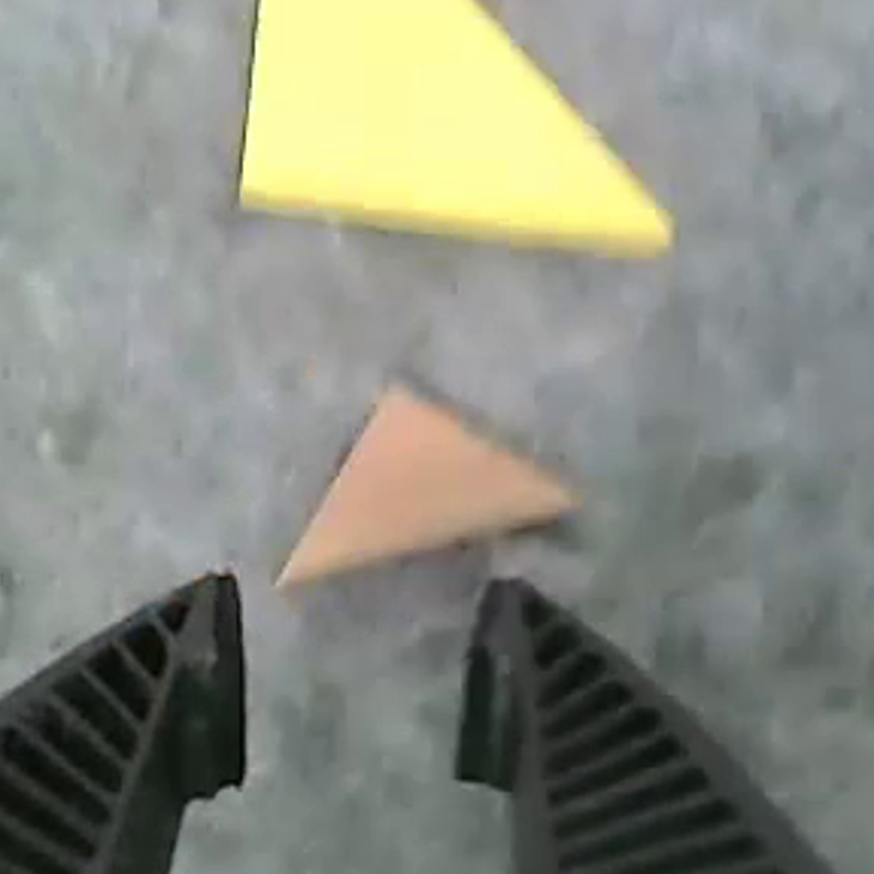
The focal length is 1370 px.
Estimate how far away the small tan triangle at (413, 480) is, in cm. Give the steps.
Physical span ≈ 2.6 cm
Endpoints: (391, 386), (430, 551)
Span in pixels = √((430 - 391)² + (551 - 386)²) = 170 px
Distance = focal length · physical span / span in pixels = 1370 · 2.6 / 170 = 21.0 cm
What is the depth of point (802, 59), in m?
0.239
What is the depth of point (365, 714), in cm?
20.2
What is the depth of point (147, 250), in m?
0.215
